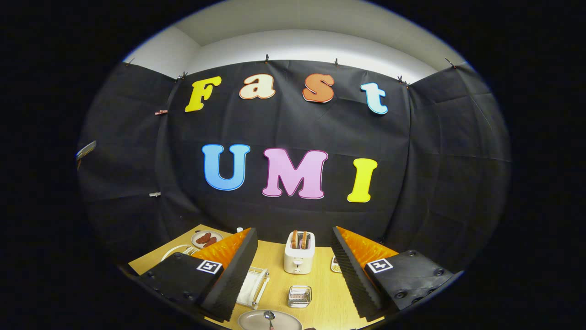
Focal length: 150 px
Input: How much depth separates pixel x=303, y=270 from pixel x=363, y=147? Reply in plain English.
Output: Pixel x=363, y=147 is 32.3 cm farther back.
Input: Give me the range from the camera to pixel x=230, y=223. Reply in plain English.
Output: I'd say 84.6 cm.
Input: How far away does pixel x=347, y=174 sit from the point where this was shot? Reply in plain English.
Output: 81.9 cm, roughly.
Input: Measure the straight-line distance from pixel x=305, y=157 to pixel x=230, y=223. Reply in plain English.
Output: Estimated: 67.1 cm.
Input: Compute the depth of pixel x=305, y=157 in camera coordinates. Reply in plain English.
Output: 81.0 cm, roughly.
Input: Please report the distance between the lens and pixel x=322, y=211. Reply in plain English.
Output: Depth: 83.5 cm.
